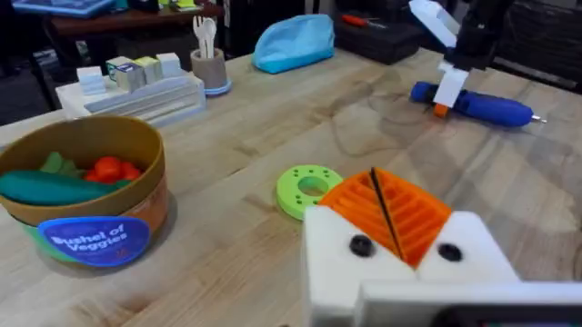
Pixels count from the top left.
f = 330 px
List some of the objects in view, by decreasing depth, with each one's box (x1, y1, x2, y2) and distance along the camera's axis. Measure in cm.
- black tool case: [335, 15, 423, 64]; 76.4 cm
- light blue pouch: [253, 15, 335, 74]; 72.5 cm
- white plastic fork: [193, 15, 207, 58]; 60.0 cm
- brown cup: [190, 49, 227, 89]; 58.5 cm
- small wooden block: [156, 53, 184, 78]; 52.9 cm
- small wooden block: [134, 56, 163, 84]; 51.3 cm
- small wooden block: [105, 56, 131, 81]; 49.7 cm
- small wooden block: [115, 63, 146, 92]; 48.4 cm
- small wooden block: [76, 66, 105, 95]; 46.4 cm
- green plastic ring: [276, 165, 343, 221]; 41.3 cm
- red toy vegetable: [122, 162, 141, 181]; 34.6 cm
- red toy vegetable: [84, 170, 100, 183]; 33.1 cm
- red toy vegetable: [95, 156, 123, 183]; 33.0 cm
- teal toy vegetable: [0, 171, 127, 205]; 25.2 cm

